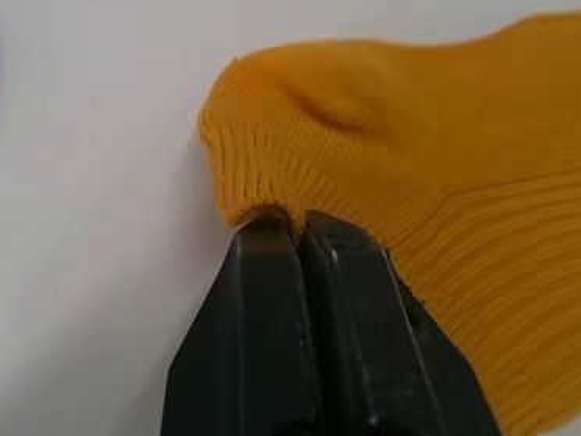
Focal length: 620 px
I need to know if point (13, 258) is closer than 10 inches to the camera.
Yes
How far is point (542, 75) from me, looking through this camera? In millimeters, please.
140 millimeters
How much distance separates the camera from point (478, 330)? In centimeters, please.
10.7 centimeters
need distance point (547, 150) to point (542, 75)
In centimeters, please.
2.2 centimeters
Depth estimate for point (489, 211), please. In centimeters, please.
11.8 centimeters
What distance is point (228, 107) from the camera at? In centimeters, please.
12.2 centimeters
